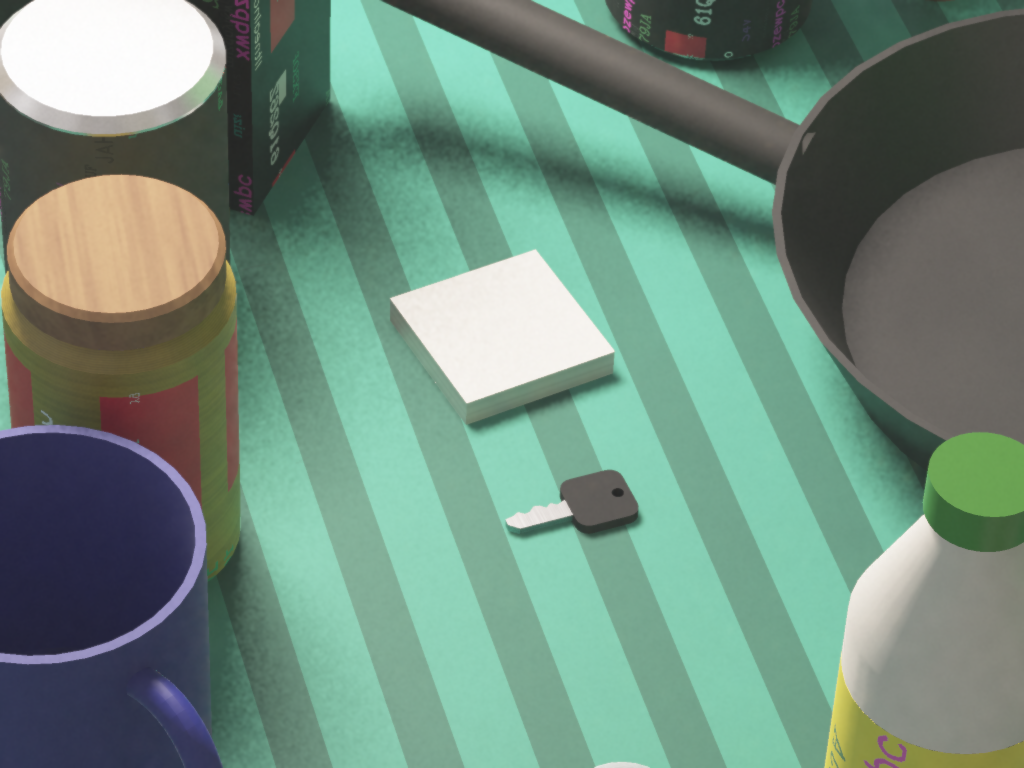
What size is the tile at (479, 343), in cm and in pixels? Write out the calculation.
True span ≈ 5.7 cm
Opposite edges: (422, 363), (580, 308)
Apparent span = √((580 − 422)² + (363 − 308)²) = 167 px
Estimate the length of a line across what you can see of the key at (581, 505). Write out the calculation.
True span ≈ 4.3 cm
Opposite edges: (505, 525), (631, 493)
Apparent span = √((631 − 505)² + (525 − 493)²) = 130 px
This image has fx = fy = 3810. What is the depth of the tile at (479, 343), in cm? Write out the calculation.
Distance = focal length × true span ÷ apparent span = 3810 × 5.7 ÷ 167 = 130.0 cm
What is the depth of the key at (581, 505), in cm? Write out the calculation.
Distance = focal length × true span ÷ apparent span = 3810 × 4.3 ÷ 130 = 126.0 cm
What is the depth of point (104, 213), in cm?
111.5
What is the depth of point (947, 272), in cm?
129.0
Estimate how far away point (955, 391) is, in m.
1.25
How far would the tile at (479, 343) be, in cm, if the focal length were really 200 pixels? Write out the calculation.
Distance = focal length × true span ÷ apparent span = 200 × 5.7 ÷ 167 = 6.8 cm
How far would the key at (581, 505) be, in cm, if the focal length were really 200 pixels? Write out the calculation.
Distance = focal length × true span ÷ apparent span = 200 × 4.3 ÷ 130 = 6.6 cm
